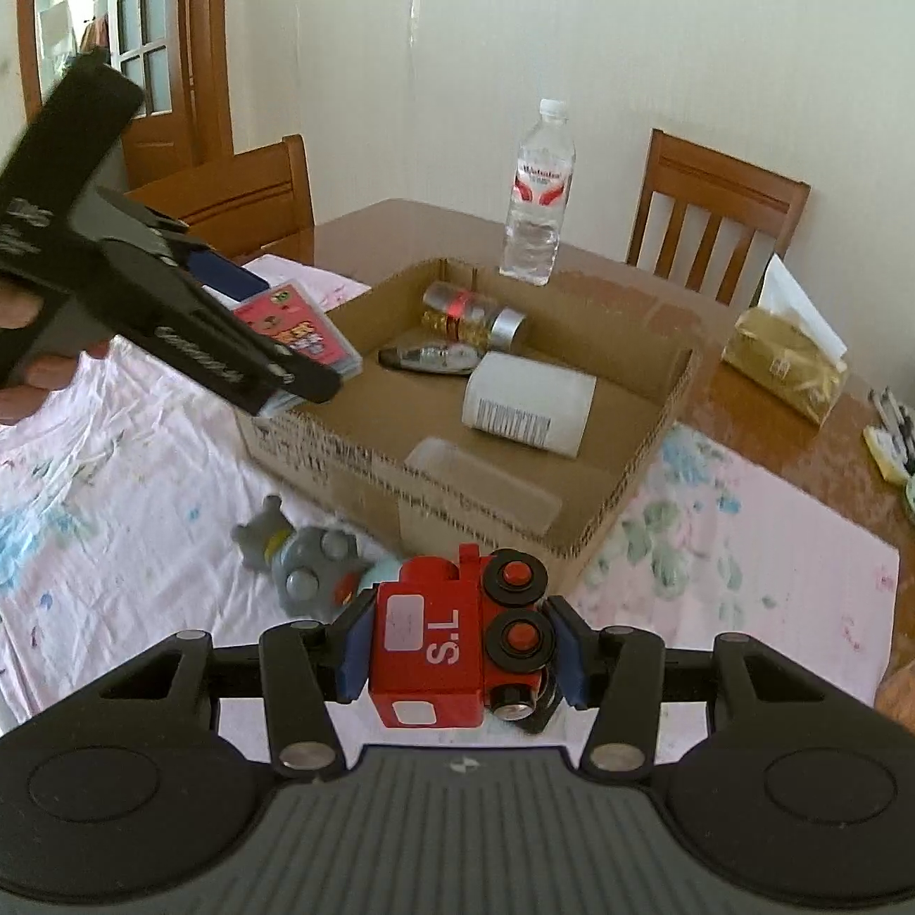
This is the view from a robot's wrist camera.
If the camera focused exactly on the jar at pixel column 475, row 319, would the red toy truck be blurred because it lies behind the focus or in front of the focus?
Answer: in front of the focus
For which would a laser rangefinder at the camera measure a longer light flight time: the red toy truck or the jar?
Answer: the jar
